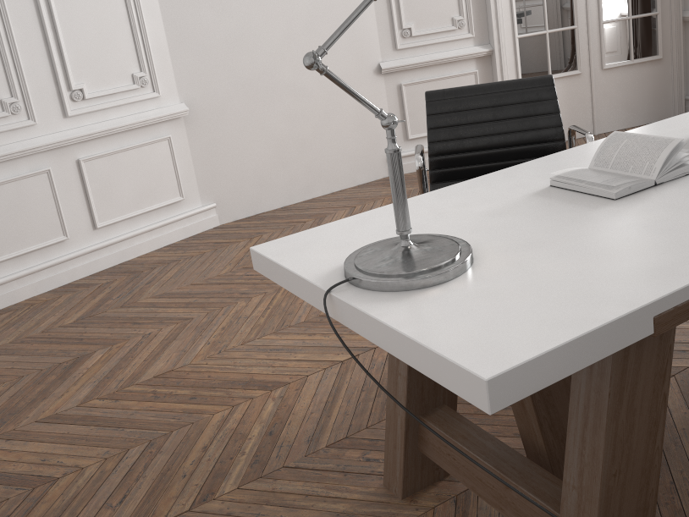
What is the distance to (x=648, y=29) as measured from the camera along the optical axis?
552 centimetres

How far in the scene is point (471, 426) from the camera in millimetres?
1924

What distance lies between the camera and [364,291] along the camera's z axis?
4.82ft

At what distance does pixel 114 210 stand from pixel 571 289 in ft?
11.5

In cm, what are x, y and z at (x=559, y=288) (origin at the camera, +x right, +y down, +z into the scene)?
(39, 5, 134)

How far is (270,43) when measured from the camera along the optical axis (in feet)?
15.6

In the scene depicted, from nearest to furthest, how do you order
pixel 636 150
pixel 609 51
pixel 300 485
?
pixel 636 150, pixel 300 485, pixel 609 51

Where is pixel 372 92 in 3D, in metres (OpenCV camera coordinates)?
(0.20, -1.17, 5.19)

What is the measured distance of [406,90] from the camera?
17.3ft

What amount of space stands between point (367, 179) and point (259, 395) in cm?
287

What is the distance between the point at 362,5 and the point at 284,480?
1.41 meters

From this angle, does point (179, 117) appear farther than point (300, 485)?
Yes

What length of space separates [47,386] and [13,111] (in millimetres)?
1610

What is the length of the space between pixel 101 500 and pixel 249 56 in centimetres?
314

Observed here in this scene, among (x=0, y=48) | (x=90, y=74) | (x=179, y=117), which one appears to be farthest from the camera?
(x=179, y=117)

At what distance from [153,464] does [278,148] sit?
2889mm

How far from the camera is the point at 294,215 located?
4.82 metres

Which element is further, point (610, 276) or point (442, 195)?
point (442, 195)

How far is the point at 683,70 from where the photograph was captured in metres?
5.67

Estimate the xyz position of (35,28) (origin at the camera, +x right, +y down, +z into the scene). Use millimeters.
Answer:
(-1621, -1207, 3889)

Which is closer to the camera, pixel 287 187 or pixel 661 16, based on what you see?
pixel 287 187

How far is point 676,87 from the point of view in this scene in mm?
5705

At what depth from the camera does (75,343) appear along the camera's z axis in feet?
11.2
